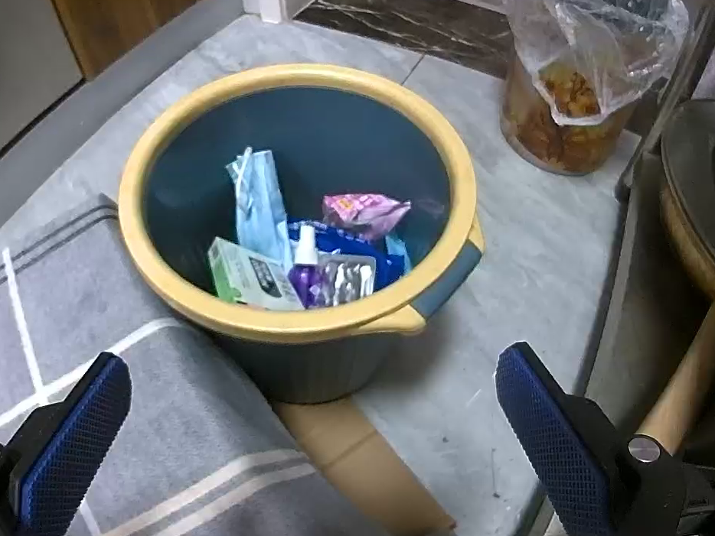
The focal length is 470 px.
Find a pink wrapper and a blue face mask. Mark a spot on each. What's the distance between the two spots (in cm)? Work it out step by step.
Pink wrapper: at (367, 214), depth ~ 41.6 cm
Blue face mask: at (257, 190), depth ~ 44.7 cm
Gap across the image ~ 10.4 cm
Depth gap = 44.7 - 41.6 = 3.1 cm
Straight-line distance = sqrt(gap across the image**2 + depth gap**2) = sqrt(10.4**2 + 3.1**2) = 10.9 cm
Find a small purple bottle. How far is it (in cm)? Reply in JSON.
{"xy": [304, 276], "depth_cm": 43.6}
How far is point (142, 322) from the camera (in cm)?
30.5
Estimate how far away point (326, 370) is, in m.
0.377
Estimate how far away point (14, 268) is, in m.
0.337
